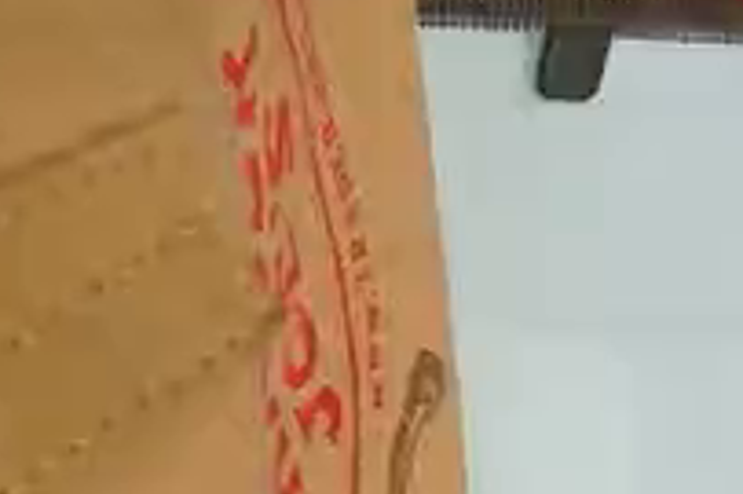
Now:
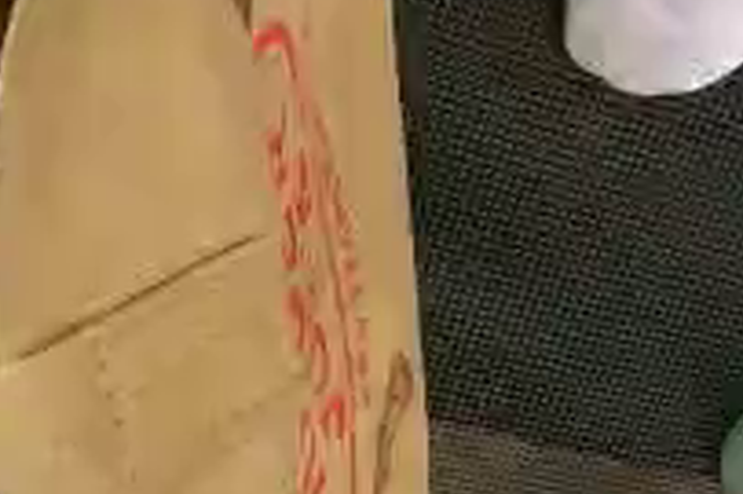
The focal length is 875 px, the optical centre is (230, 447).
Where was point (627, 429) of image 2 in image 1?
out of view
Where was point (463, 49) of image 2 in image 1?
out of view
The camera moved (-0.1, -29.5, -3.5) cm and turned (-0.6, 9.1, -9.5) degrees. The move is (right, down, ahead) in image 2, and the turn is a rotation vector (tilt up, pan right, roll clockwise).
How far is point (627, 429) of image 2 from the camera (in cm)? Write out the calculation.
Same point in image 1: out of view, so can't triangulate
Depth ≈ 45.5 cm
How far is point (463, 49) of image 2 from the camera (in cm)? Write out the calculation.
Same point in image 1: out of view, so can't triangulate
Depth ≈ 37.5 cm
